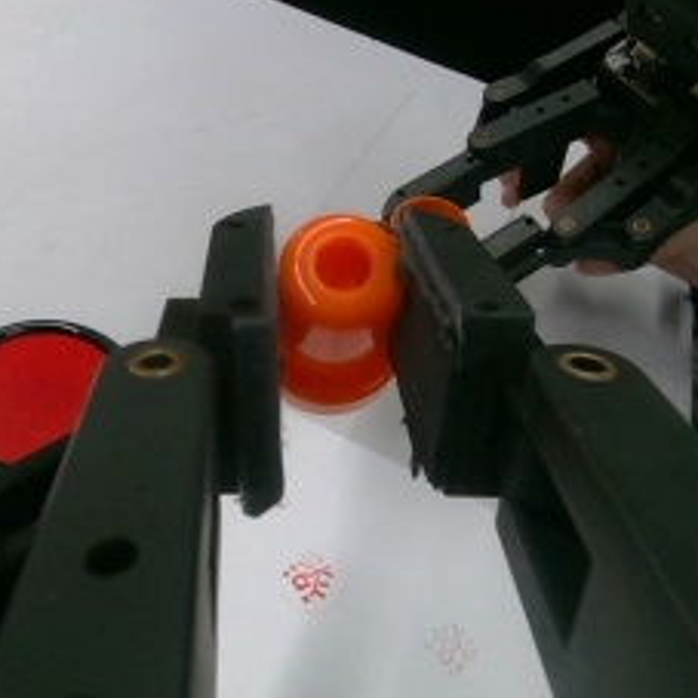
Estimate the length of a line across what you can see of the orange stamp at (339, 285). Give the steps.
Actual size ≈ 3.1 cm
Edges: (339, 213), (339, 410)
Apparent size = 410 - 213 = 197 px
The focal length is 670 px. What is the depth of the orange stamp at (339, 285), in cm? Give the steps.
Depth = focal length * actual size / apparent size = 670 * 3.1 / 197 = 10.5 cm
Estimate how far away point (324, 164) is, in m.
0.378
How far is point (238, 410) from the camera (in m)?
0.080
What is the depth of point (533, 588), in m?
0.073
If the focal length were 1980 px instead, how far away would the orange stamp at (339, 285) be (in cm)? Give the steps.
Depth = focal length * actual size / apparent size = 1980 * 3.1 / 197 = 31.2 cm
